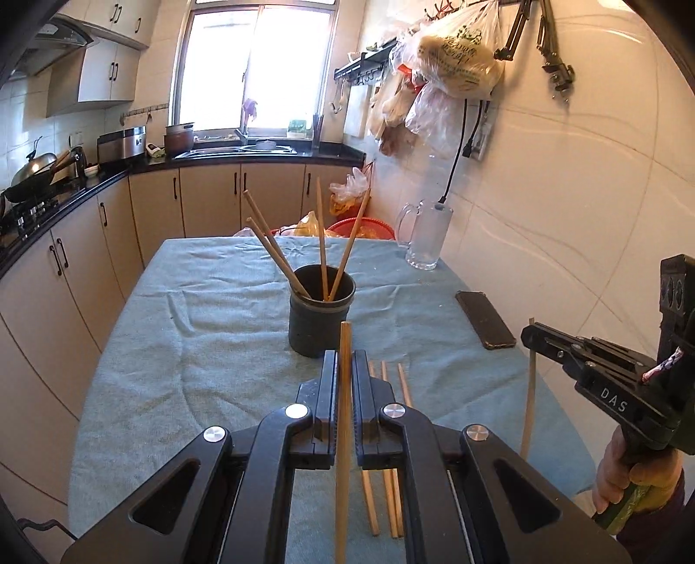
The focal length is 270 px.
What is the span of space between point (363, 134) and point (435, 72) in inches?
39.68

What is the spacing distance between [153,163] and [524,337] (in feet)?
5.72

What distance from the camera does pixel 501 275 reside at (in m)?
0.60

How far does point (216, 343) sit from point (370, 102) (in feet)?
4.92

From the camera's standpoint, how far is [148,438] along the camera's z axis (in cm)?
19.8

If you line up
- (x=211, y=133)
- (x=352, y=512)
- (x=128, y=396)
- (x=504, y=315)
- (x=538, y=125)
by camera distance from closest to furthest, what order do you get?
(x=352, y=512), (x=128, y=396), (x=538, y=125), (x=504, y=315), (x=211, y=133)

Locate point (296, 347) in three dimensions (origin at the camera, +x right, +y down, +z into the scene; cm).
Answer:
(-6.7, 7.9, 35.0)

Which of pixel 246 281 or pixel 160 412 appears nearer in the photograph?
pixel 160 412

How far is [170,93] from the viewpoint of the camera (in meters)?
1.21

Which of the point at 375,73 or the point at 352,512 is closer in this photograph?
the point at 352,512

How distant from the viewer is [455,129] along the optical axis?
2.157 feet

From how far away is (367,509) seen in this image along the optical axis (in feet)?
0.64

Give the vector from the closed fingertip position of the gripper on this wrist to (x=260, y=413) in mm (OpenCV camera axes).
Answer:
(-96, 106, 139)

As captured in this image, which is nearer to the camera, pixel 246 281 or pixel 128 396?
pixel 128 396

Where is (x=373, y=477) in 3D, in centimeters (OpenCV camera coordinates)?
(2.9, 19.4, 22.6)

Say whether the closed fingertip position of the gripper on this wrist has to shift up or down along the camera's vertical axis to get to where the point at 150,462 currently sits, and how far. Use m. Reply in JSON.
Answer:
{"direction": "down", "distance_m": 0.147}

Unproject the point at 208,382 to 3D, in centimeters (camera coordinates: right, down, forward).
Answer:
(-16.8, 11.5, 28.4)

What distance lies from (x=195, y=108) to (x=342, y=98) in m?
1.12

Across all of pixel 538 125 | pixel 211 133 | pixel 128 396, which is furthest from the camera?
pixel 211 133

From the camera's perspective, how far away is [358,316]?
1.436 ft

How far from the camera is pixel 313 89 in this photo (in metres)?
1.60

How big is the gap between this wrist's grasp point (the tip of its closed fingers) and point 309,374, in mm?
217

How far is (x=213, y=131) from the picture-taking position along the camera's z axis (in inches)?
62.49

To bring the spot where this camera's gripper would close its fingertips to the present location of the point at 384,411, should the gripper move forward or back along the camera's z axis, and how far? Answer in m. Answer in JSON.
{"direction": "back", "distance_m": 0.053}

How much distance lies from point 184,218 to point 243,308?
4.286ft

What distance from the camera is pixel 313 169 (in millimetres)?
1402

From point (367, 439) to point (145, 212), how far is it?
5.720 ft
